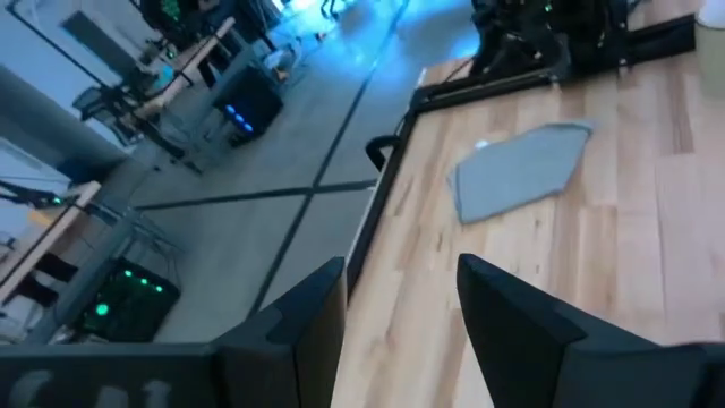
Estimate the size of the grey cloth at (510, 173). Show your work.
Real size ≈ 21.8 cm
Opposite edges: (454, 194), (583, 146)
Size in pixels = sqrt((583 - 454)^2 + (194 - 146)^2) = 138 px
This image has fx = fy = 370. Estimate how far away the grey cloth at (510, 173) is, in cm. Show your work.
Distance from the camera = focal length * real size / size in pixels = 370 * 21.8 / 138 = 58.4 cm
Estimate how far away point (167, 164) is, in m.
4.555
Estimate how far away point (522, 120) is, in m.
0.699
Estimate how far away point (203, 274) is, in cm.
262.3
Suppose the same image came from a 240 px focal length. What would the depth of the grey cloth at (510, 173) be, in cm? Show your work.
Distance from the camera = focal length * real size / size in pixels = 240 * 21.8 / 138 = 37.9 cm
